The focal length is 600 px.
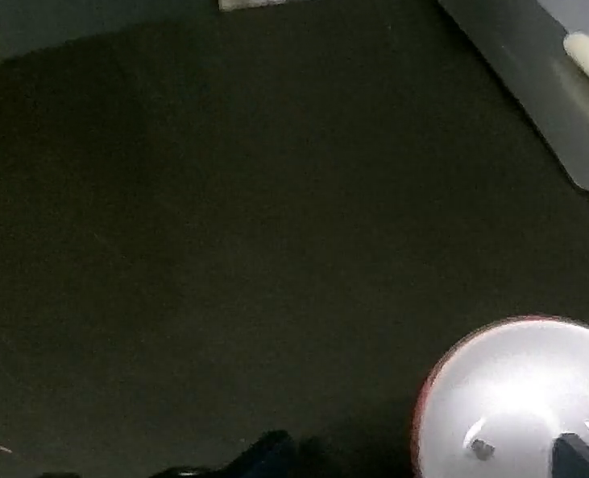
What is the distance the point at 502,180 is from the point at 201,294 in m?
0.142

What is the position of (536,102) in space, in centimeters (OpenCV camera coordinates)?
(12.4, -7.4, 29.2)

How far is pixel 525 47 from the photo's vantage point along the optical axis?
32.2 centimetres

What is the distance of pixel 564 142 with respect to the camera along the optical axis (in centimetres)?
27.6

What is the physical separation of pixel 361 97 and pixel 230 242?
0.108 meters

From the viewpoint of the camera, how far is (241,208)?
9.65 inches

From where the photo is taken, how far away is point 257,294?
0.221 meters

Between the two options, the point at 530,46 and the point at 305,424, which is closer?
the point at 305,424

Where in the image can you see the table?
(175,229)

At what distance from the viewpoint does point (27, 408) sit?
19.0 cm

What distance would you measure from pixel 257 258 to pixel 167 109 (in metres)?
0.099

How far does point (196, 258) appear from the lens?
0.753ft

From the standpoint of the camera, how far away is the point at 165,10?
3.257ft

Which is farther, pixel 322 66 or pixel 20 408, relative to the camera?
pixel 322 66

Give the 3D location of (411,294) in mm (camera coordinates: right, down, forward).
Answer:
(44, 21, 221)

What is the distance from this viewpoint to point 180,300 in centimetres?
21.8

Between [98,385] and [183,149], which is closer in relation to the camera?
[98,385]

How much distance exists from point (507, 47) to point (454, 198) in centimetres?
12.8
